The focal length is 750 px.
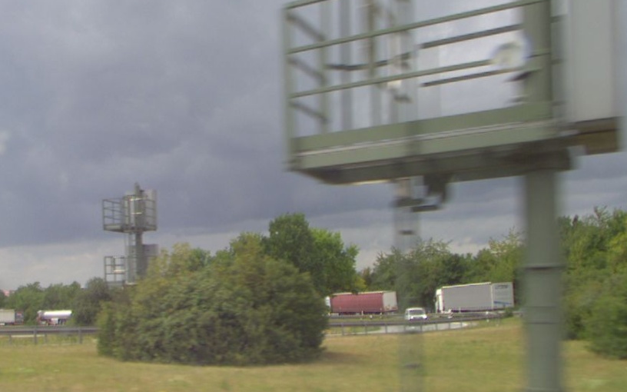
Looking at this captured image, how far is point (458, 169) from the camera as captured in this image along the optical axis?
6.23m

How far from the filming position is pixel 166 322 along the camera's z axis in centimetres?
2083

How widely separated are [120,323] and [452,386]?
10.8m

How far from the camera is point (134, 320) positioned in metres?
22.3

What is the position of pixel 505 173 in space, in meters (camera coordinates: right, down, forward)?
(1.58, -0.16, 6.85)

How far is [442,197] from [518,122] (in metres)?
1.70

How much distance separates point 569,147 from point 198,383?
33.7 ft

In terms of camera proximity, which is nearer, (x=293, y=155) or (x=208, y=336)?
(x=293, y=155)

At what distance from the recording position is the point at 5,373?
15417mm

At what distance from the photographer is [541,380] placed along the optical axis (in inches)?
228

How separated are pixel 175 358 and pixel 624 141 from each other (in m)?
16.6

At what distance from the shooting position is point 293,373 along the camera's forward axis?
60.7 feet

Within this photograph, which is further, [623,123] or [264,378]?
[264,378]

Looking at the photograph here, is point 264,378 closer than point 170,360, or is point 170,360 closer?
point 264,378

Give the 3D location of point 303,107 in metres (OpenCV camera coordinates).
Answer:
(-0.11, -0.67, 6.27)

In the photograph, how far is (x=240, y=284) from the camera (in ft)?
74.7

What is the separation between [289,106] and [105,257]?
2566cm

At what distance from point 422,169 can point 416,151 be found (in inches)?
30.2

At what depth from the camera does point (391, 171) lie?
6.42 metres

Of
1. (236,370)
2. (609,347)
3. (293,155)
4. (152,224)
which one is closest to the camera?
(293,155)

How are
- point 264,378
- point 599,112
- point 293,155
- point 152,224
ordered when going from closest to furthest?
point 599,112 → point 293,155 → point 264,378 → point 152,224

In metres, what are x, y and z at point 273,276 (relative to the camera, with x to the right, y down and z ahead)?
(-1.21, 2.32, 22.79)

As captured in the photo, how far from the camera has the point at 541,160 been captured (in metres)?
5.87
